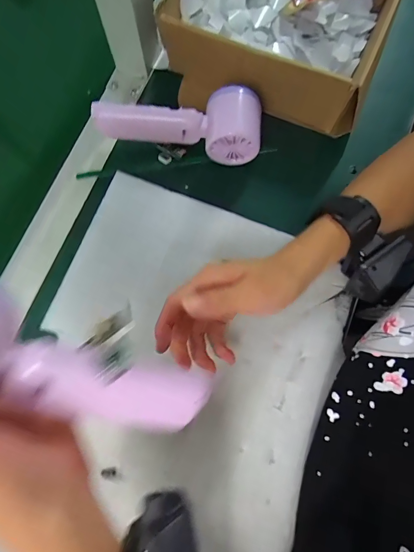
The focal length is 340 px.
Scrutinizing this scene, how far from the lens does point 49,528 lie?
0.159 m

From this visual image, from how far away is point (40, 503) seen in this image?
6.28 inches

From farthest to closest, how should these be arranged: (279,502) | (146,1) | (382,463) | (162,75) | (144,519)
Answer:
(162,75), (146,1), (279,502), (382,463), (144,519)

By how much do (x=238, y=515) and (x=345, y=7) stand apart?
0.539 metres

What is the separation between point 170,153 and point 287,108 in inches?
5.26

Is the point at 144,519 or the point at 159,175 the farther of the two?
the point at 159,175

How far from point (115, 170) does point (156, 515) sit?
309mm

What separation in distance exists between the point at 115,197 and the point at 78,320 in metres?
0.130

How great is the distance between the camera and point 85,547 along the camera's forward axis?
17.3 cm

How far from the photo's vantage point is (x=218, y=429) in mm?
309

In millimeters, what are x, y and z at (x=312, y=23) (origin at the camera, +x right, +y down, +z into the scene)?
(117, -281, 380)

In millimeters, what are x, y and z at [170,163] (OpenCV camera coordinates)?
(-39, -122, 368)

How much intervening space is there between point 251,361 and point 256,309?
0.088 metres

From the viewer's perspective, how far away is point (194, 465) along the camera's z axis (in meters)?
0.301

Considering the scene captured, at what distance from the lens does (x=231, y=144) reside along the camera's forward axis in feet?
1.110

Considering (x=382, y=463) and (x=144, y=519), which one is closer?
(x=144, y=519)

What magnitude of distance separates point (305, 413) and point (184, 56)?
37.9 cm

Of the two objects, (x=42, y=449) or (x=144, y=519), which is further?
(x=144, y=519)

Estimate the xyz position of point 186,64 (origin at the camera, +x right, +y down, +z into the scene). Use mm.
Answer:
(-23, -232, 375)

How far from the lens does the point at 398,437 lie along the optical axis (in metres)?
0.238

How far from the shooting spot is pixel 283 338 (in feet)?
1.066

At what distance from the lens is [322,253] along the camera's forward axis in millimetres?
284

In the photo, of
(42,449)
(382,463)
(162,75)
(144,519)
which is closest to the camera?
(42,449)
